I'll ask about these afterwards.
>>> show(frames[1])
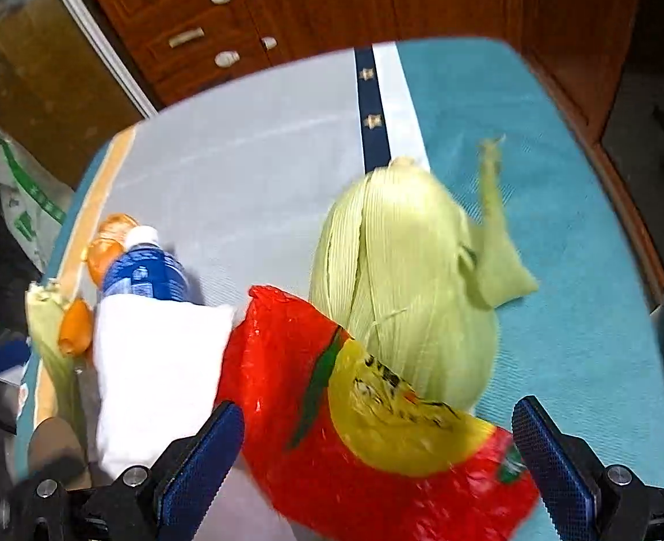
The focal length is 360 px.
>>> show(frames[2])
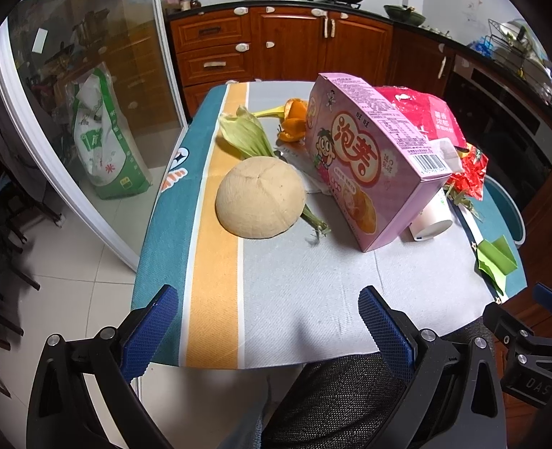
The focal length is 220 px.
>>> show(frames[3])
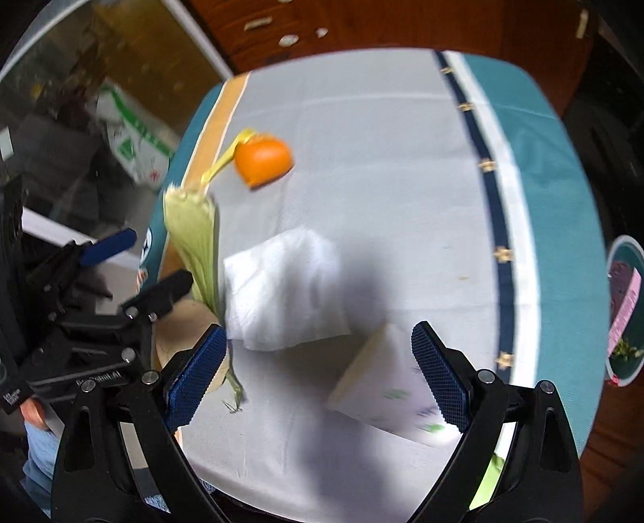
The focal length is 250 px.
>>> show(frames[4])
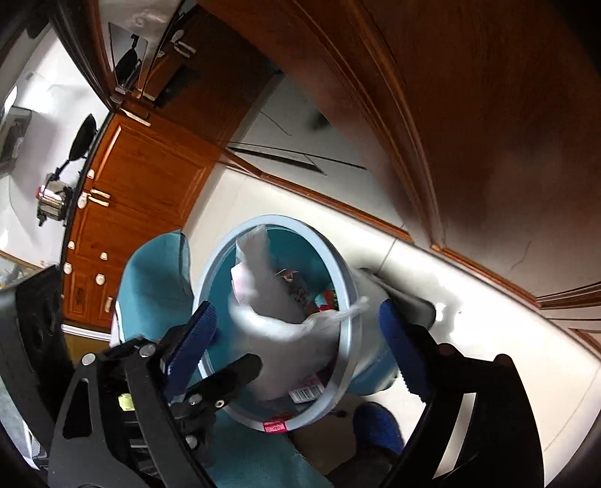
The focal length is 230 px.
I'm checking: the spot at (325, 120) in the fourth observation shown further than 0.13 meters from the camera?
yes

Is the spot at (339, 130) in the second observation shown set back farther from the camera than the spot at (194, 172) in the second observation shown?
no

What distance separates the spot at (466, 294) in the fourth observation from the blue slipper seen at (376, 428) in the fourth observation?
Around 0.385 meters.

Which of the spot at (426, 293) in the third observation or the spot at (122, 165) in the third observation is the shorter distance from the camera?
the spot at (426, 293) in the third observation

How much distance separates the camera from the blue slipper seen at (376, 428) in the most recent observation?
The camera is 0.392 meters from the blue slipper seen at (376, 428) in the most recent observation.

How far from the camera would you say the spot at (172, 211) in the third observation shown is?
The camera is 0.230 meters from the spot at (172, 211) in the third observation shown.

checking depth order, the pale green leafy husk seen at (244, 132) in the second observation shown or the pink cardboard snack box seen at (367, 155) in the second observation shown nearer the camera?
The pink cardboard snack box sits closer.

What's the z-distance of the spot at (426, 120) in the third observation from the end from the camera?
0.220 meters, roughly.

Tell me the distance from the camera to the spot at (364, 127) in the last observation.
It's roughly 0.148 meters from the lens.

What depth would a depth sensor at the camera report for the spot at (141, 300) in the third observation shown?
0.109 meters.

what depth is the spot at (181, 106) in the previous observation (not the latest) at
It's roughly 0.974 meters from the lens.

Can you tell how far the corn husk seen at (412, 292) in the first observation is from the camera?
0.159 meters, roughly.

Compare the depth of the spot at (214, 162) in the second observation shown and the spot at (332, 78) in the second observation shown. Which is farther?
Probably the spot at (214, 162) in the second observation shown.

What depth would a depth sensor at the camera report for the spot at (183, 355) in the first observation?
It's roughly 0.146 meters from the lens.

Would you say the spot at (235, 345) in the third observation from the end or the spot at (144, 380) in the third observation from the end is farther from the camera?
Farther: the spot at (144, 380) in the third observation from the end

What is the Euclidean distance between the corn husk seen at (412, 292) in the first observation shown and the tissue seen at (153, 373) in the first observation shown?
That's roughly 0.124 meters.

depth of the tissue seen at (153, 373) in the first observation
It's 0.139 meters away.

